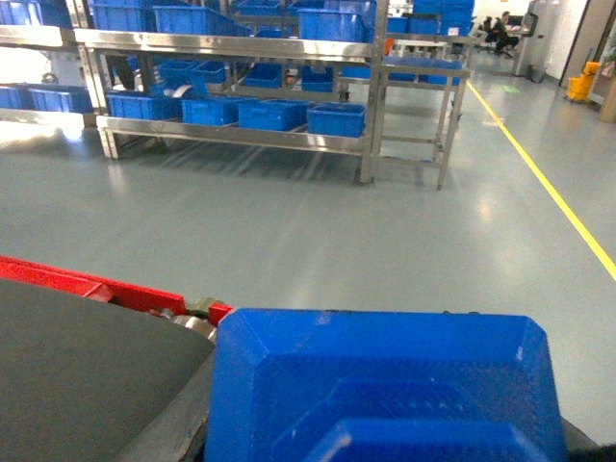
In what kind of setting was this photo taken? It was taken in an indoor industrial or warehouse-like space with a smooth, greyish floor.
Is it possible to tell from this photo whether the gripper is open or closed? No, the gripper's fingers are not clearly visible, so its state cannot be determined.
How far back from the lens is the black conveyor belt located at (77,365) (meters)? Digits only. 0.35
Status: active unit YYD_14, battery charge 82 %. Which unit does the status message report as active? The status message reports YYD_14 as the active unit.
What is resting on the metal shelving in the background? Several blue bins are resting on the metal shelving.
